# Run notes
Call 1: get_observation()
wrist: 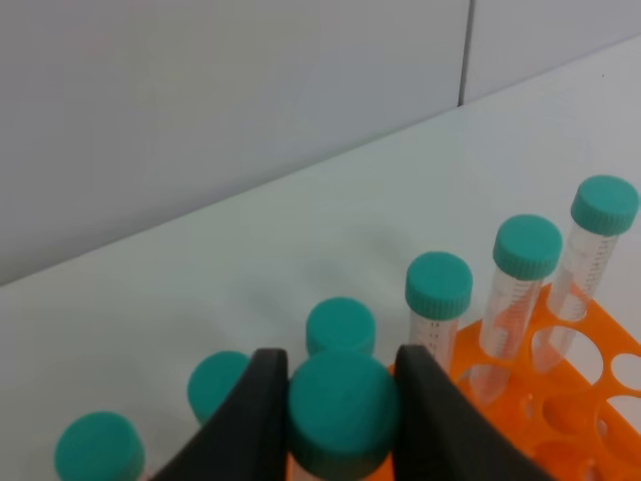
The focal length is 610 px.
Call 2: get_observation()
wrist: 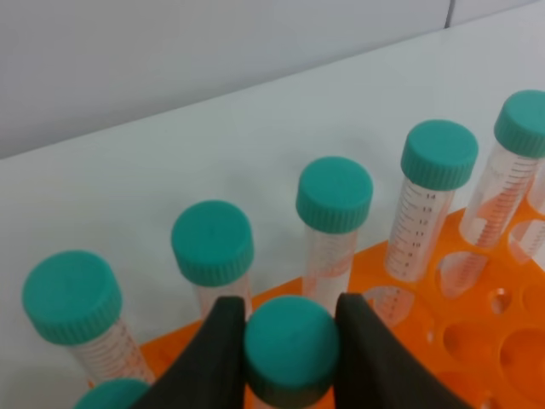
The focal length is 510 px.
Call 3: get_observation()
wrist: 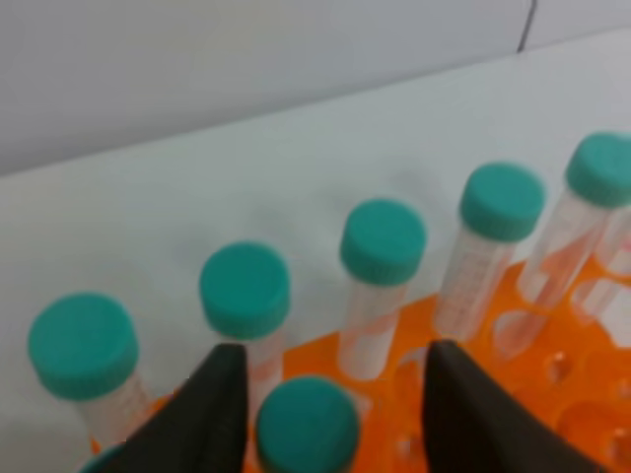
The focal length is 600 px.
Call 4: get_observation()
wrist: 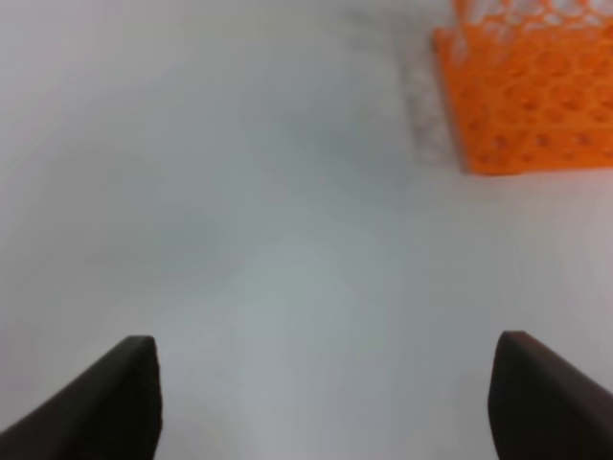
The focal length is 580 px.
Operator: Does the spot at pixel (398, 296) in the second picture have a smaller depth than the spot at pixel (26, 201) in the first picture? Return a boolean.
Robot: True
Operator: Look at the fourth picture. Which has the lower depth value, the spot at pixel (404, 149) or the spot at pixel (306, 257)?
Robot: The spot at pixel (306, 257)
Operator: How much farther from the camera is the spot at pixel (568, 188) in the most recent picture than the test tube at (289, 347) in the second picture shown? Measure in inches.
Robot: 14.1 in
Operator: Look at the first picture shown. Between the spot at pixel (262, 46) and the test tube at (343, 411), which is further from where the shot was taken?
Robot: The spot at pixel (262, 46)
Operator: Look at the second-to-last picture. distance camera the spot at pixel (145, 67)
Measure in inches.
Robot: 14.2 in
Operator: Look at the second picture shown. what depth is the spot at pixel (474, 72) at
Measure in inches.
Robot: 17.2 in
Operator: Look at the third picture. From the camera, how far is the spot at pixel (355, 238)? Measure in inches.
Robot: 7.3 in
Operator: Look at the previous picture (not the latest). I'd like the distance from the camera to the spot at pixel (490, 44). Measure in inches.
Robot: 18.6 in
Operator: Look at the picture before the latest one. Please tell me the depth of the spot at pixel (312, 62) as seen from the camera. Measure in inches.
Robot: 16.2 in
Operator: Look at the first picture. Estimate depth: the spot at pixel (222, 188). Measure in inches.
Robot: 17.6 in
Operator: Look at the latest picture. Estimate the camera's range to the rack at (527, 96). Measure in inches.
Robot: 16.7 in
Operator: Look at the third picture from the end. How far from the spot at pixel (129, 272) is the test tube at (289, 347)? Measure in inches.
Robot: 8.5 in
